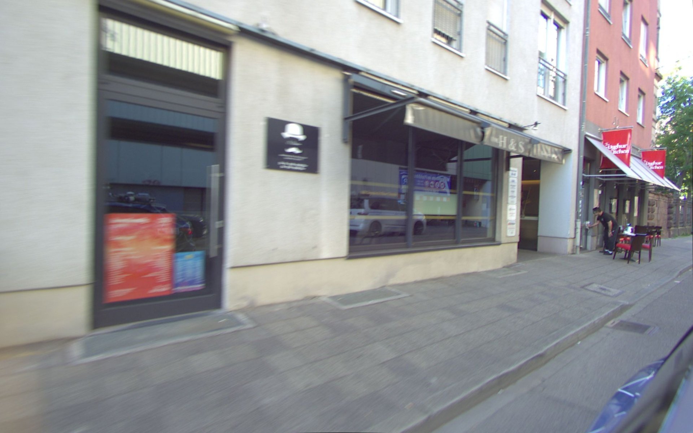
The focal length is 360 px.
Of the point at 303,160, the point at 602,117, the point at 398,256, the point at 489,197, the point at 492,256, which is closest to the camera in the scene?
the point at 303,160

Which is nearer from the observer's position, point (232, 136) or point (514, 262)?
point (232, 136)

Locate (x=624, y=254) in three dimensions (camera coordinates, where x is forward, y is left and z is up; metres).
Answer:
(11.29, -8.92, -1.27)

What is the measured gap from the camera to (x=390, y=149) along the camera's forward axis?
10.6m

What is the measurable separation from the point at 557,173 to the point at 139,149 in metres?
14.9

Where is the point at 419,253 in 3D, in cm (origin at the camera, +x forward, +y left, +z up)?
(628, -137, -70)

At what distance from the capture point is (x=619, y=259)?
10.2 metres

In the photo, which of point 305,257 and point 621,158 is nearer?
point 305,257

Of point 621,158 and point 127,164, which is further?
point 127,164

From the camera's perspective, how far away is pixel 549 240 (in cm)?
1120

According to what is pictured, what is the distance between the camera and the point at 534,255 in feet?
31.7

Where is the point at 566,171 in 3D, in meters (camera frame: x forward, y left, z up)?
(10.80, -6.78, 1.17)

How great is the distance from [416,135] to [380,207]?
3.27 meters

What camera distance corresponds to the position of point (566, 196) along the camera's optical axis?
10.8 meters

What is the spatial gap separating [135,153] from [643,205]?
2218cm

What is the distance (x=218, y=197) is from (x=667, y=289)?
899 centimetres

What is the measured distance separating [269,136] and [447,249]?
13.4 feet

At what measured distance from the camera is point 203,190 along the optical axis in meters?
3.99

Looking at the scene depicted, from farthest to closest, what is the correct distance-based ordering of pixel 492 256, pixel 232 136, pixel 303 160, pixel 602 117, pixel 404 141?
pixel 602 117, pixel 404 141, pixel 492 256, pixel 303 160, pixel 232 136

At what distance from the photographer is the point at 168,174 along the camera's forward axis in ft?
12.4

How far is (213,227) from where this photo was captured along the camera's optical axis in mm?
4090

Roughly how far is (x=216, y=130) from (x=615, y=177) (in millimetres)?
13098

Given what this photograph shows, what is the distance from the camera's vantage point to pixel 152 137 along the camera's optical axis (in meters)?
9.94
